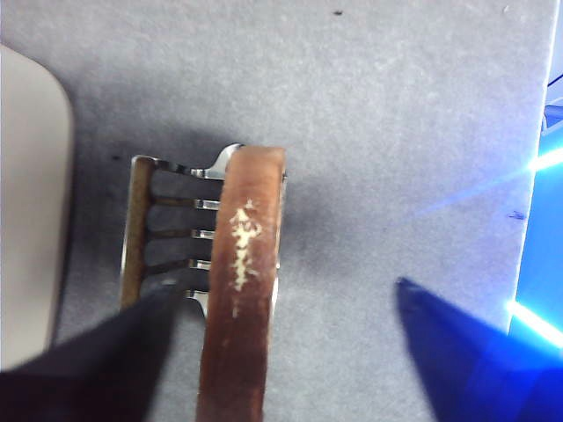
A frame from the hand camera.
sideways offset the brown crust at column 242, row 281 vs gripper
A rough figure will do.
left: 12 mm
sideways offset the rack at column 135, row 225 vs gripper
A. left: 87 mm B. right: 87 mm
A
Homework: in the wrist camera image, how far above or below the gripper axis is the brown crust at column 242, row 281? A rough figure will do.
up: 16 mm
how far do the fingers have to go forward to get to the rack at column 135, row 225
A. 52 mm B. 98 mm
B
